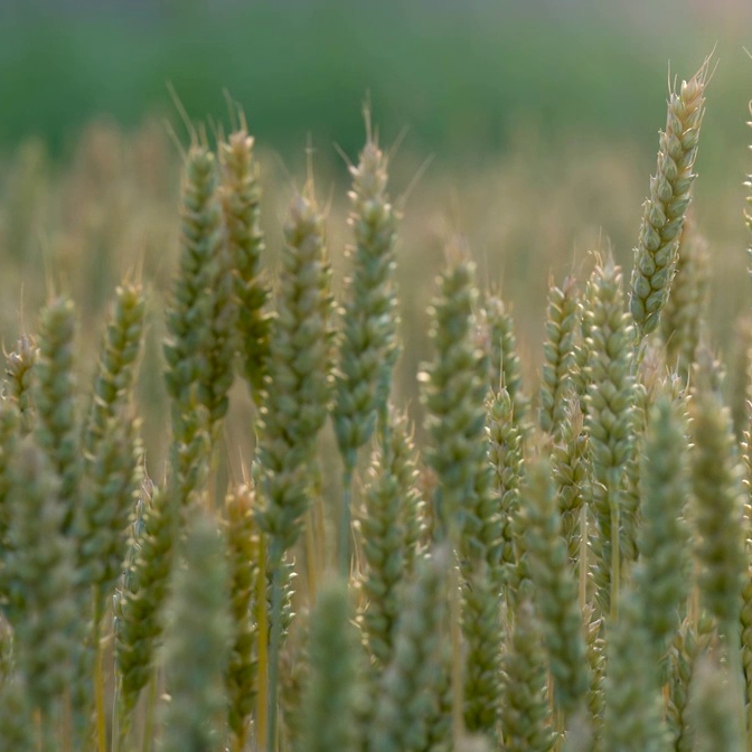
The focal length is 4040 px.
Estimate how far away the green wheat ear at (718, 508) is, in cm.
126.6
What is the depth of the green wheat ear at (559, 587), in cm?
128.6
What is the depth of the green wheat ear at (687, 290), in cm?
149.6
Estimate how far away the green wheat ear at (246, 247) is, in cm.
132.3
